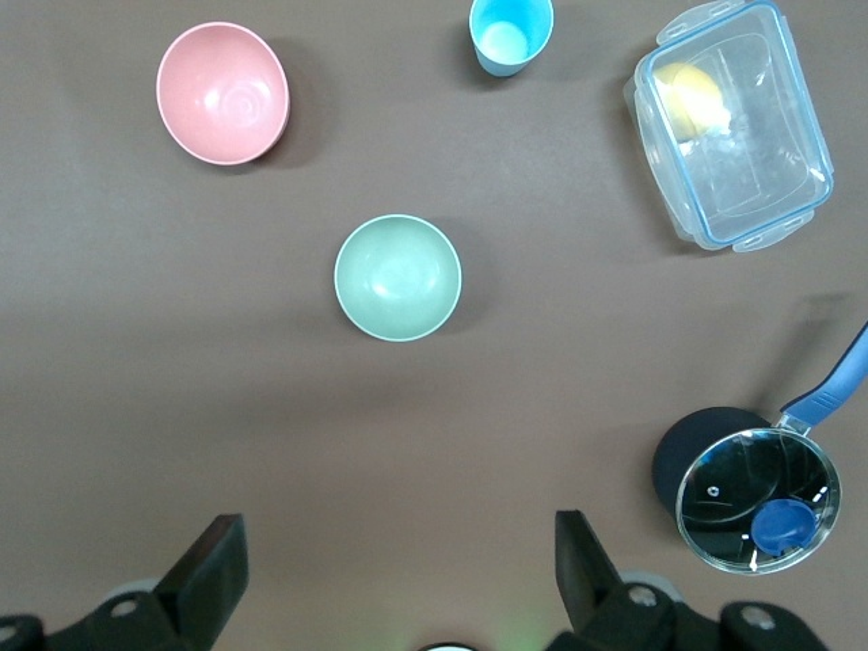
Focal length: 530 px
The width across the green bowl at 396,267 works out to 139 mm.
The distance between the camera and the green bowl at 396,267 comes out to 605 mm.
